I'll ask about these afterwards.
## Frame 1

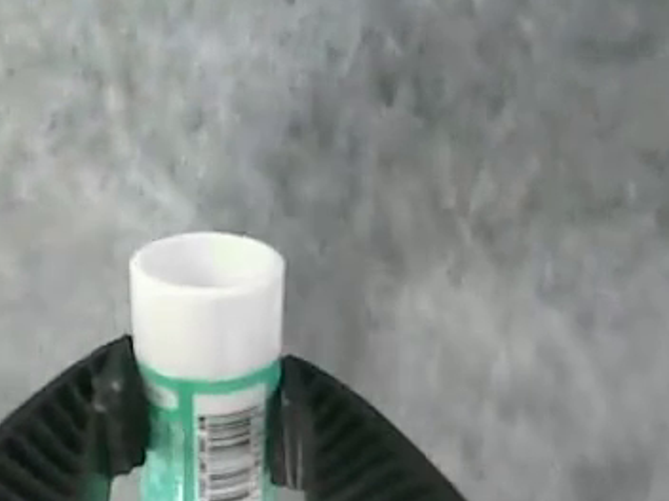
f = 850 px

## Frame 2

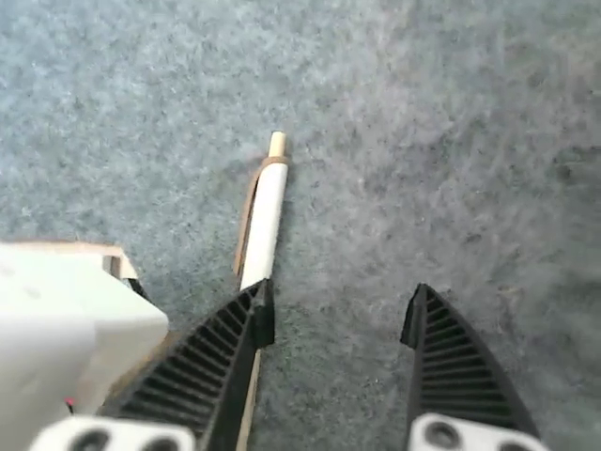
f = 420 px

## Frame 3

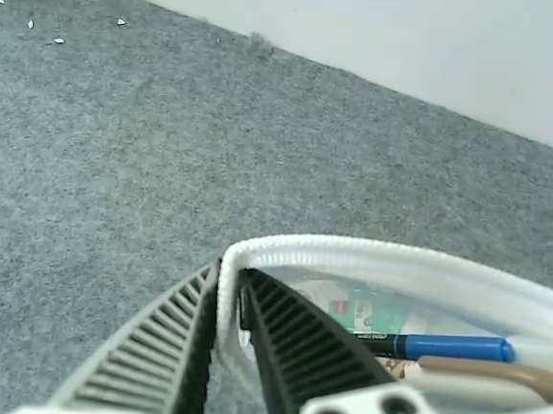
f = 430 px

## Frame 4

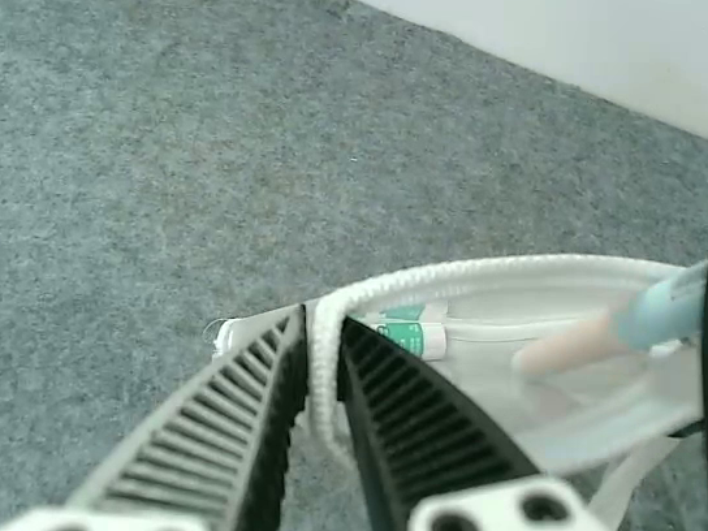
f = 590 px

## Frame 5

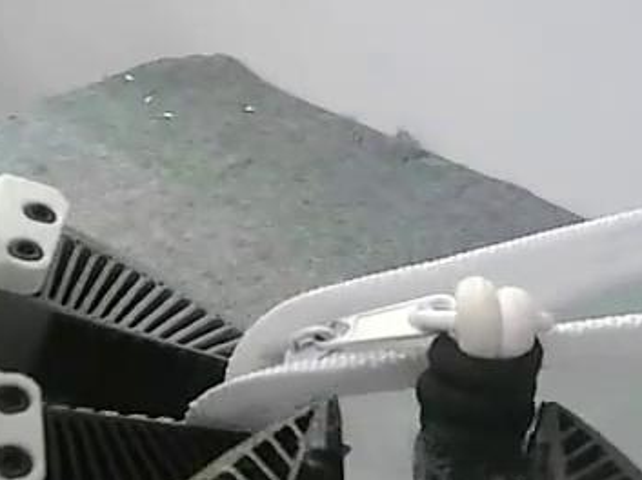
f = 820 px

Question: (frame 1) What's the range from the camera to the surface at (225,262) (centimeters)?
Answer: The camera's distance to the surface at (225,262) comes out to 11.9 cm.

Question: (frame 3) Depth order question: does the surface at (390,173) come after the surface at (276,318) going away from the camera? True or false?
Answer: true

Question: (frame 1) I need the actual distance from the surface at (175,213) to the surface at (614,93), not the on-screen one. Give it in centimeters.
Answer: Going straight from the surface at (175,213) to the surface at (614,93) covers 6.9 cm.

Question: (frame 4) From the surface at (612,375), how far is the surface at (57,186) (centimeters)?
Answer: The distance of the surface at (612,375) from the surface at (57,186) is about 30.7 cm.

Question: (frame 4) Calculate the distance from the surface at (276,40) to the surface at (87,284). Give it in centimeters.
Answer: Between the surface at (276,40) and the surface at (87,284), the distance is 20.8 cm.

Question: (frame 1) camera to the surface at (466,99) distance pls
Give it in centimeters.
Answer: Looking through the camera, the surface at (466,99) is about 13.0 cm away.

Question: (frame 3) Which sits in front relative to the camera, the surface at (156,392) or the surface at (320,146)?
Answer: The surface at (156,392) and the surface at (320,146) differ in depth, and the closer of them is the surface at (156,392).

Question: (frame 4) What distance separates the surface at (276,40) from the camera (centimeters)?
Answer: The range from the camera to the surface at (276,40) is 40.6 cm.

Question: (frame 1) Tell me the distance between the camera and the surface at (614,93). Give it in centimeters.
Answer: From the lens, the surface at (614,93) is about 13.1 cm away.

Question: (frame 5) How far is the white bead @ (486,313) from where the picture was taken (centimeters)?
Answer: From the look of it, the white bead @ (486,313) is 12.4 cm from the camera.

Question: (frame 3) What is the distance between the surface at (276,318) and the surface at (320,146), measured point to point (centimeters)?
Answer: Measured in 3D, the distance from the surface at (276,318) to the surface at (320,146) is 27.0 cm.

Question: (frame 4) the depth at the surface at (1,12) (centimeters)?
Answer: The photo places the surface at (1,12) at a depth of 39.4 cm.

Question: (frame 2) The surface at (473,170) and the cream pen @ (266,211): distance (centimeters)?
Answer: Measured in 3D, the distance from the surface at (473,170) to the cream pen @ (266,211) is 7.9 cm.

